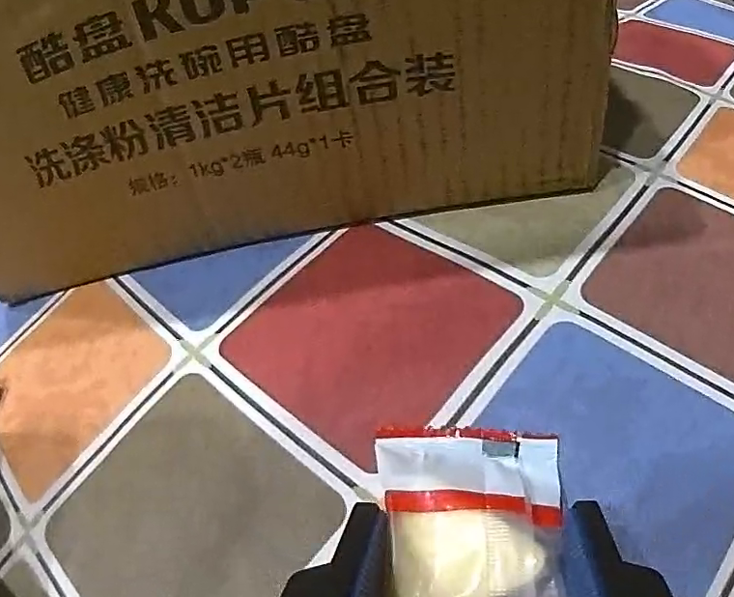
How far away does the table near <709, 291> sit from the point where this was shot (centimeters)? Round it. 15cm from the camera.
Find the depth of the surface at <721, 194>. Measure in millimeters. 182mm.
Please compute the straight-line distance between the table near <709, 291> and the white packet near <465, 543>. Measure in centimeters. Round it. Estimated: 11cm.
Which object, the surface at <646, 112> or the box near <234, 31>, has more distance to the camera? I think the surface at <646, 112>.
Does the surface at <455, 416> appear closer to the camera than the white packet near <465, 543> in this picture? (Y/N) N
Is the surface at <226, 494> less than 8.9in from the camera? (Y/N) Y
